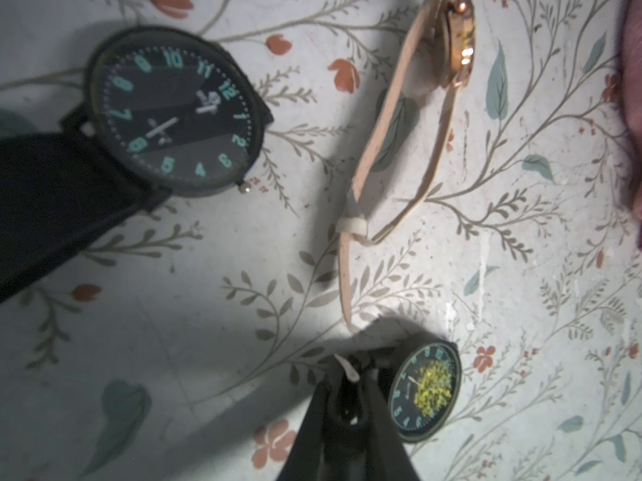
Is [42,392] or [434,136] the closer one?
[42,392]

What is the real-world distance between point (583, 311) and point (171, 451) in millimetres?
218

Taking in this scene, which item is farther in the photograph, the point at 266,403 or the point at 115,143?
the point at 266,403

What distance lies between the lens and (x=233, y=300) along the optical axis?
0.095 meters

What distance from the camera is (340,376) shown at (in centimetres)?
10.1

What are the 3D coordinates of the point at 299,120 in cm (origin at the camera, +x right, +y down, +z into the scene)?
(-0.7, -3.9, 9.6)

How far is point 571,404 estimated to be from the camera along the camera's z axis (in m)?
0.155

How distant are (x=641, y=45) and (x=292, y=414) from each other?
0.247 metres

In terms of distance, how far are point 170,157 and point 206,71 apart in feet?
0.086

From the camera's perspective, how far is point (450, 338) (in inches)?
4.85

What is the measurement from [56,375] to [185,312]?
3.5 centimetres

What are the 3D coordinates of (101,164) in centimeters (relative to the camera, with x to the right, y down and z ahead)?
(-5.1, -1.7, 6.8)

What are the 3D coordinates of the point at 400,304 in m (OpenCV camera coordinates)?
(0.035, 0.026, 0.114)

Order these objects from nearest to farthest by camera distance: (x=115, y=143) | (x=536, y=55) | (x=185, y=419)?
(x=115, y=143), (x=185, y=419), (x=536, y=55)

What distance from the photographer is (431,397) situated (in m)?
0.111

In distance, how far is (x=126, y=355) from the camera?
0.087m

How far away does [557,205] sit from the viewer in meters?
0.137

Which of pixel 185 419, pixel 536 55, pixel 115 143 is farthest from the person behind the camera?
pixel 536 55

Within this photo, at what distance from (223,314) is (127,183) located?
45mm

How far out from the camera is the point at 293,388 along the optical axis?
10.3cm

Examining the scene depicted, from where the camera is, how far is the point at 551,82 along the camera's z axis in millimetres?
129

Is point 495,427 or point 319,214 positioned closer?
point 319,214

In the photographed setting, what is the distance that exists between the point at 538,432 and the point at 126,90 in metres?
0.237
